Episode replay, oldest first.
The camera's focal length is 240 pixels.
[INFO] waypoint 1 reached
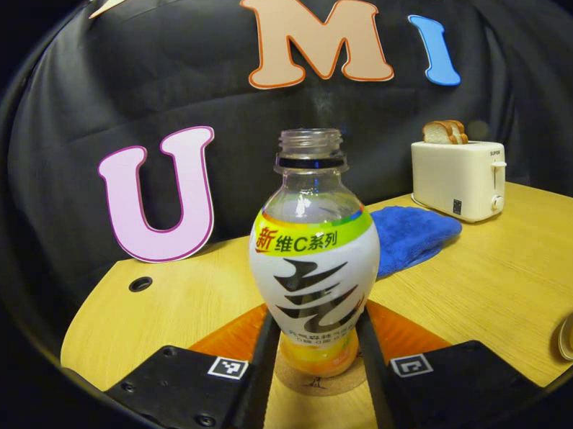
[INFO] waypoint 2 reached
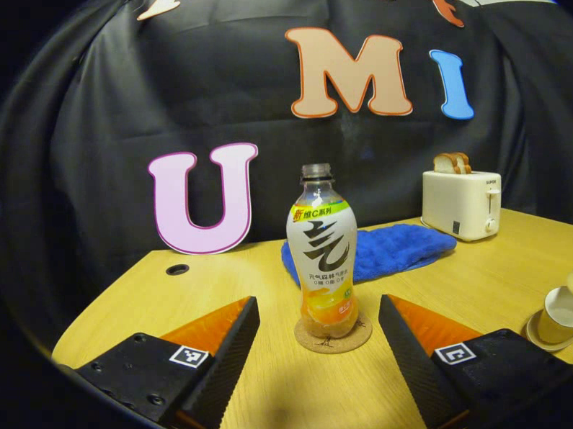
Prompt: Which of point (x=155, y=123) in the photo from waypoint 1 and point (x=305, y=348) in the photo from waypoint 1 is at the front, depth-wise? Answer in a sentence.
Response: The nearer to the camera, of point (x=155, y=123) in the photo from waypoint 1 and point (x=305, y=348) in the photo from waypoint 1, is point (x=305, y=348) in the photo from waypoint 1.

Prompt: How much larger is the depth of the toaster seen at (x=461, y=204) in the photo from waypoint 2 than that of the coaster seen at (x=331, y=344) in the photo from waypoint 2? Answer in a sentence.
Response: The camera's distance to the toaster seen at (x=461, y=204) in the photo from waypoint 2 is greater than its distance to the coaster seen at (x=331, y=344) in the photo from waypoint 2 by 16.9 cm.

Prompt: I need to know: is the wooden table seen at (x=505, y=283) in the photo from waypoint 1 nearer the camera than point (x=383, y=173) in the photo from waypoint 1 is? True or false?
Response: True

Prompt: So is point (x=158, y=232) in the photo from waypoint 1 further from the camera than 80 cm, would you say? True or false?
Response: False

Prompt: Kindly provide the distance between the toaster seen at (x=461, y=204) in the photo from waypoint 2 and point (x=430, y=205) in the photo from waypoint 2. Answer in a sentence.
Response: The segment joining the toaster seen at (x=461, y=204) in the photo from waypoint 2 and point (x=430, y=205) in the photo from waypoint 2 has a length of 12.6 cm.

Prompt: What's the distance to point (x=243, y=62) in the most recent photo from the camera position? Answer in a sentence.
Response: The z-distance from the camera to point (x=243, y=62) in the most recent photo is 44.4 cm.

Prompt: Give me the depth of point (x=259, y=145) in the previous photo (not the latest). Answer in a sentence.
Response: Along the camera's viewing axis, point (x=259, y=145) in the previous photo (not the latest) is 43.8 cm out.

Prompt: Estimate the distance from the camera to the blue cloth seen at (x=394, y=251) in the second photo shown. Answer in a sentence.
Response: Looking through the camera, the blue cloth seen at (x=394, y=251) in the second photo shown is about 38.0 cm away.

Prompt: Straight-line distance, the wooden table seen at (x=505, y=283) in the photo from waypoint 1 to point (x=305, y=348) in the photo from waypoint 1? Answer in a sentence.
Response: The 3D distance between the wooden table seen at (x=505, y=283) in the photo from waypoint 1 and point (x=305, y=348) in the photo from waypoint 1 comes to 26.0 cm.

